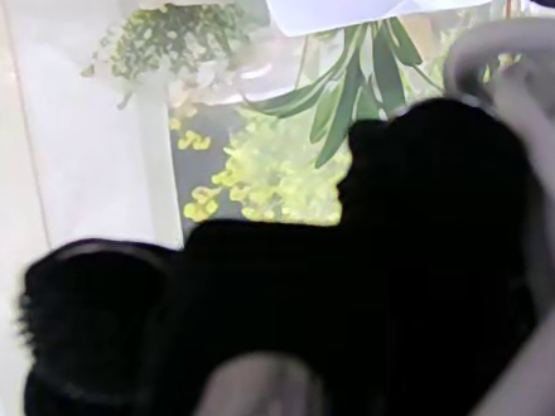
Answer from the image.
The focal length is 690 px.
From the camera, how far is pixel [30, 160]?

0.423 m

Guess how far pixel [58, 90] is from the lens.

0.427 m

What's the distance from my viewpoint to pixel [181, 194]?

0.489 m

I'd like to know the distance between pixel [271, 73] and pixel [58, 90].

0.159 m

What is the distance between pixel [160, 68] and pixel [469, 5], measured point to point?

0.330 m

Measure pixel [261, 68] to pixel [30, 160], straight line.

0.176 m

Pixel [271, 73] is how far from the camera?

0.519 m

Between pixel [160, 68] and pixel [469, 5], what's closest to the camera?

Pixel [160, 68]

